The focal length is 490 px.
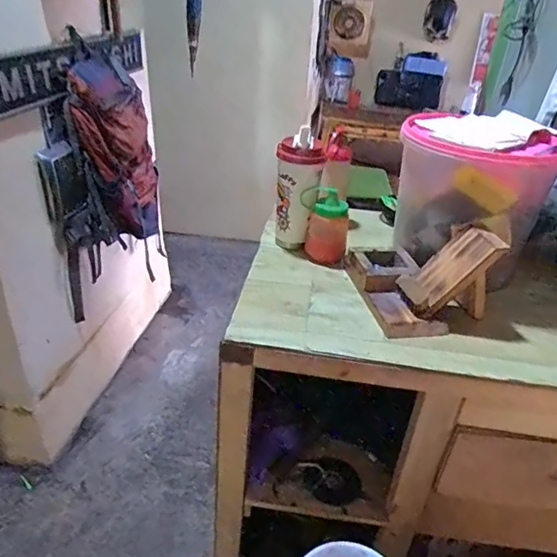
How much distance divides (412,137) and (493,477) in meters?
0.531

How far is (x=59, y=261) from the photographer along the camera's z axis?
162.2cm

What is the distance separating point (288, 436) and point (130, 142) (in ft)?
3.839

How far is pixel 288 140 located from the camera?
876 mm

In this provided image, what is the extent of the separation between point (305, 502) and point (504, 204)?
60.6 cm

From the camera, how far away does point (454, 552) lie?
2.996 ft

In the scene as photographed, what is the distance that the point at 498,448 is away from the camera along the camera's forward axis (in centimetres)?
69.3

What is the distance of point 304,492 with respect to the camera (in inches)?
34.49

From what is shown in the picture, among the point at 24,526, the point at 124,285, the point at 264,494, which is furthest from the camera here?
the point at 124,285

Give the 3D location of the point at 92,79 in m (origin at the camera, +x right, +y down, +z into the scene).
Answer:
(-0.593, -0.637, 1.568)

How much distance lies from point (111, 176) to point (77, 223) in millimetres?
199

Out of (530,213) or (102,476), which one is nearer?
(530,213)

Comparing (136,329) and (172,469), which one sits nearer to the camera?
(172,469)

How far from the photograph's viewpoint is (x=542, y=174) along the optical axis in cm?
74.4

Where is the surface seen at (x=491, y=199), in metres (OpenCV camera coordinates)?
(0.328, -0.122, 0.756)

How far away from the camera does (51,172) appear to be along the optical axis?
148.4 centimetres

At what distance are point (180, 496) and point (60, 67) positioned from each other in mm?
1434

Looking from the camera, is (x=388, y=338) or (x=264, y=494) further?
(x=264, y=494)

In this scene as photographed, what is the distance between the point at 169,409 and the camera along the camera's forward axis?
1.948 m

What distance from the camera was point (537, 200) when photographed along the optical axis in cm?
78.2

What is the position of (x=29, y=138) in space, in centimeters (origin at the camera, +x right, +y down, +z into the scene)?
(-88.8, -49.7, 175.0)

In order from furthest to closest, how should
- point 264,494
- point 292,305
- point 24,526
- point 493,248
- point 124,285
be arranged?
point 124,285
point 24,526
point 264,494
point 292,305
point 493,248

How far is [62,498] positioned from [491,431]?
148.4 cm
